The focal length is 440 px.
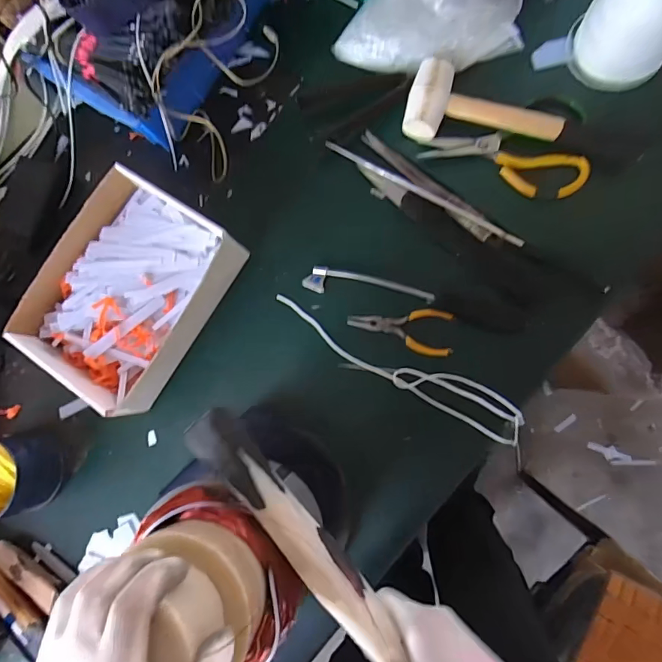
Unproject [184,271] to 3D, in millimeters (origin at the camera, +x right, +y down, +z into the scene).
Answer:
(-175, -71, 525)

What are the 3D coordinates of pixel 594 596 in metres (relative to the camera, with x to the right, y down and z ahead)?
(0.388, 0.390, 0.645)

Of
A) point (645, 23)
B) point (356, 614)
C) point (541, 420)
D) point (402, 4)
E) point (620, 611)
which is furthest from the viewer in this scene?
point (541, 420)

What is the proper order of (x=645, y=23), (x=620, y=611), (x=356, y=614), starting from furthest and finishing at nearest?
(x=620, y=611) > (x=645, y=23) > (x=356, y=614)

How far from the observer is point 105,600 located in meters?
0.249

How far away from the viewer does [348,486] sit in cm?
50.3

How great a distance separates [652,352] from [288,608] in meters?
1.192

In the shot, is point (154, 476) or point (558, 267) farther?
point (154, 476)

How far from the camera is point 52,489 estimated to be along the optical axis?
1.835 ft

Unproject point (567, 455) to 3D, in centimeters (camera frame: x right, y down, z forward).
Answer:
(62.4, 33.1, 116.1)

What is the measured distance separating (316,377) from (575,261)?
1.040 feet

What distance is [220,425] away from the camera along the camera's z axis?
1.132 ft

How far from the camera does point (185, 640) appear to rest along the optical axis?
0.847 feet

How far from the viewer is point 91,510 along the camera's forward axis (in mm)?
552

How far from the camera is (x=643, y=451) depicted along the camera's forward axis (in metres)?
1.204

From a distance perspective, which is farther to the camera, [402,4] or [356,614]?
[402,4]

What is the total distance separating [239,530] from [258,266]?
318mm

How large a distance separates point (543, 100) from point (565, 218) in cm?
14.6

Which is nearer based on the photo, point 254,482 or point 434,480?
point 254,482

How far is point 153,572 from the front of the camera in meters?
0.262

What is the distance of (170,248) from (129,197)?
0.314ft

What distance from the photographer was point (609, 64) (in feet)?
1.598

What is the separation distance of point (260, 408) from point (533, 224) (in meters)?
0.376
